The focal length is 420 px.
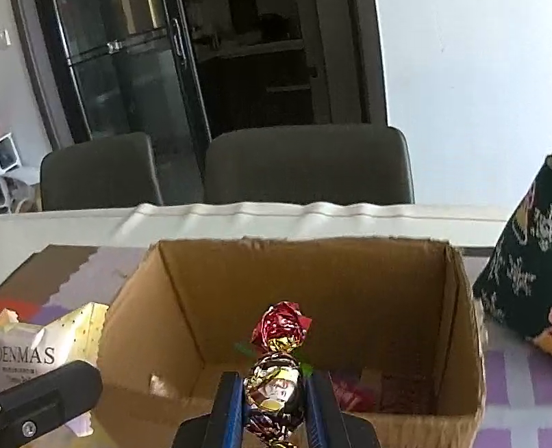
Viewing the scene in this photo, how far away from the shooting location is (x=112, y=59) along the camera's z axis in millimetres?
1681

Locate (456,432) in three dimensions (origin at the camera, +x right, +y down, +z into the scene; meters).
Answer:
(0.081, 0.090, 0.158)

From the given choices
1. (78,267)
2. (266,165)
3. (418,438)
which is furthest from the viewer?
(266,165)

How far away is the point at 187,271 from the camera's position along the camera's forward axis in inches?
13.46

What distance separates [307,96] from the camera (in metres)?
3.299

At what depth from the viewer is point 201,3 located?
11.242ft

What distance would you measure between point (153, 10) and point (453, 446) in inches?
69.50

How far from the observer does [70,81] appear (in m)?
1.766

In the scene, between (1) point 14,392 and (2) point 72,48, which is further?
(2) point 72,48

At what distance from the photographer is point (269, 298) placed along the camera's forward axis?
334 mm

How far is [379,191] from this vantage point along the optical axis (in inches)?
26.96

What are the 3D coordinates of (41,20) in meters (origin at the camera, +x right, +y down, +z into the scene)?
(-1.101, -1.006, 1.620)

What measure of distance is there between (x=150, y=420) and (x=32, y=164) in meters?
2.176

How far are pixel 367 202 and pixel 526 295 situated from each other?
0.388m

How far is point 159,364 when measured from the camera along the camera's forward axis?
0.325 meters

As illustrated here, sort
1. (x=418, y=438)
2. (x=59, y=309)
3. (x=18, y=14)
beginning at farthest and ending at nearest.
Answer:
(x=18, y=14)
(x=59, y=309)
(x=418, y=438)

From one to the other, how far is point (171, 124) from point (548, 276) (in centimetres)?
168.2

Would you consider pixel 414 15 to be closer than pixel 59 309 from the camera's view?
No

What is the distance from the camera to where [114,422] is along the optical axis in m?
0.228

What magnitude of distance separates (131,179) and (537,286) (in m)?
0.848

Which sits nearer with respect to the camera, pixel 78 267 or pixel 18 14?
pixel 78 267

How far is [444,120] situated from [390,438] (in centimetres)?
128.6

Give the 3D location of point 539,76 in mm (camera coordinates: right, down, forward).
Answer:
(820, -489, 1085)
